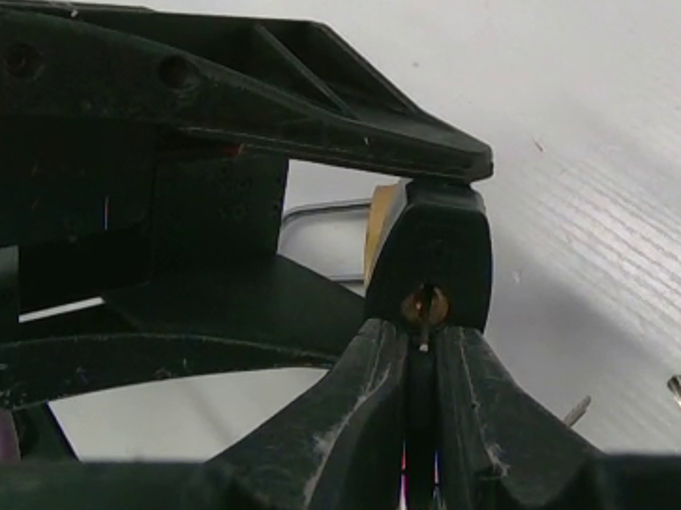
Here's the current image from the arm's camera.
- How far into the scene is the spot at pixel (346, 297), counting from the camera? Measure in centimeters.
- around 23.3 centimeters
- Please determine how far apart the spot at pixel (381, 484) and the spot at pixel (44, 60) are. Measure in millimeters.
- around 122 millimeters
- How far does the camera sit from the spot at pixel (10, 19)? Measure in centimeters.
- around 16.1 centimeters
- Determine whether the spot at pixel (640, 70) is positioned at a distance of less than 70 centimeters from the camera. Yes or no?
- yes
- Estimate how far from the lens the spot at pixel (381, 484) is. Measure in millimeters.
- around 97 millimeters
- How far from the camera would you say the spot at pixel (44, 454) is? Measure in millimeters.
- around 467 millimeters
